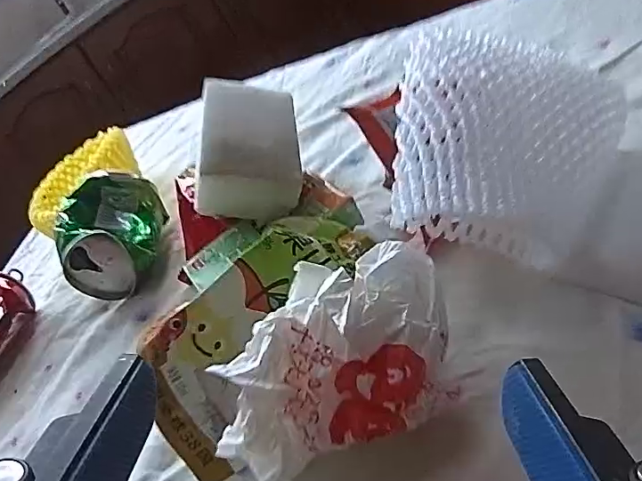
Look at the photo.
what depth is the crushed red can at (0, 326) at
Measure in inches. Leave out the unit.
13.4
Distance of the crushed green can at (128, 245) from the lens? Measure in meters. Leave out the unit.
0.321
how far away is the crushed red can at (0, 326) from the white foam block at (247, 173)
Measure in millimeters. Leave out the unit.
243
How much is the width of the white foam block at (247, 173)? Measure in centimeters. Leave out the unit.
4.7
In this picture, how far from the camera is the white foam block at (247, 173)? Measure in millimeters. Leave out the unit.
243
